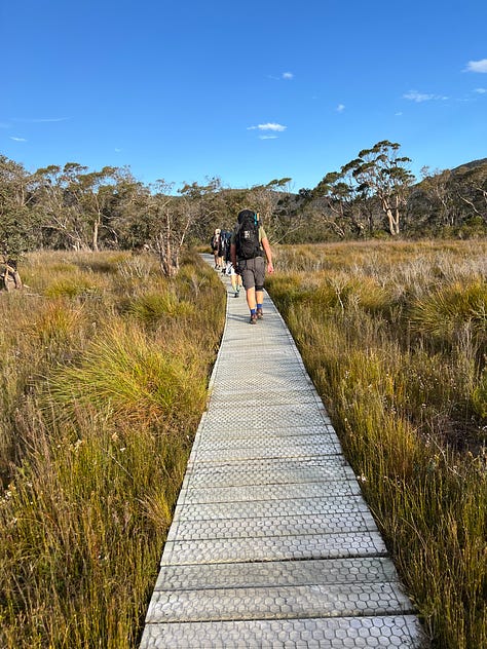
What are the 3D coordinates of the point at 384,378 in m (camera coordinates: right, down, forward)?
(1.32, 0.50, 3.55)

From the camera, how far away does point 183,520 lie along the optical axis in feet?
7.11

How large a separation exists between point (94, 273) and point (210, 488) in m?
12.2

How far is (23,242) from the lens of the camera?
977 cm

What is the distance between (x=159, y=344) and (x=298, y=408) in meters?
1.87

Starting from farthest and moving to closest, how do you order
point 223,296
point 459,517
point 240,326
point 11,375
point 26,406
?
1. point 223,296
2. point 240,326
3. point 11,375
4. point 26,406
5. point 459,517

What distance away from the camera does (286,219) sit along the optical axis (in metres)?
47.2

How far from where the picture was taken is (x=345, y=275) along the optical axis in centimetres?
877

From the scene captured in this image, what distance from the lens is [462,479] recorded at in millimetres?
2119

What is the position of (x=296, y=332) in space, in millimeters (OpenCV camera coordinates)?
(805, 117, 5793)

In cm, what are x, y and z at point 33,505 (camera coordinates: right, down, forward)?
(-113, 98, 206)

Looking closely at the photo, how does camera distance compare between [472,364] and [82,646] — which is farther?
[472,364]

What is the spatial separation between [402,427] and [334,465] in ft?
1.78

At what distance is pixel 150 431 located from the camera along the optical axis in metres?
3.06

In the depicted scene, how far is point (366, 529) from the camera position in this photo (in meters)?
2.01

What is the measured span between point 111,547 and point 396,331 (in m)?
4.59

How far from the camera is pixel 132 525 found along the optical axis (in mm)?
2088

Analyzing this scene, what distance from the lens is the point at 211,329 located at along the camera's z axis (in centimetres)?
632

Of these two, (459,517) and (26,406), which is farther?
(26,406)

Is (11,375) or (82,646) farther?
(11,375)

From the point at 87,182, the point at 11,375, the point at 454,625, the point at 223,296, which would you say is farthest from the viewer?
the point at 87,182

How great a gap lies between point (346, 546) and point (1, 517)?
179 centimetres

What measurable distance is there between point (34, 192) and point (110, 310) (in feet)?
125
